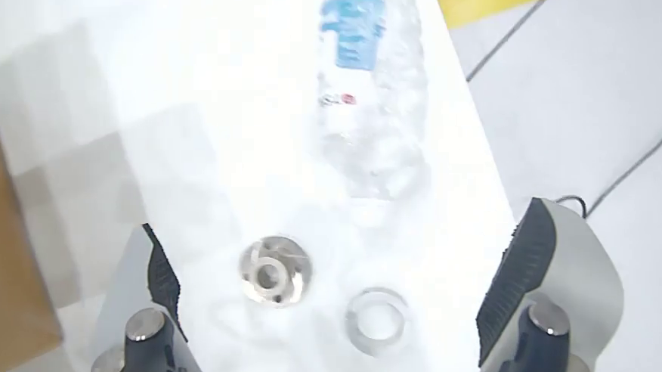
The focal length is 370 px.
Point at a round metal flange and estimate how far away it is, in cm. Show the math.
Location: (273, 265)
Edge pixels: (275, 236), (275, 305)
Size in pixels = 305 - 236 = 69 px
Real size ≈ 5.2 cm
Distance = focal length * real size / size in pixels = 370 * 5.2 / 69 = 27.9 cm
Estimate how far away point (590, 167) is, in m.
0.815
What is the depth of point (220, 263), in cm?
30.1
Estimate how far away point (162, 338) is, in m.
0.079
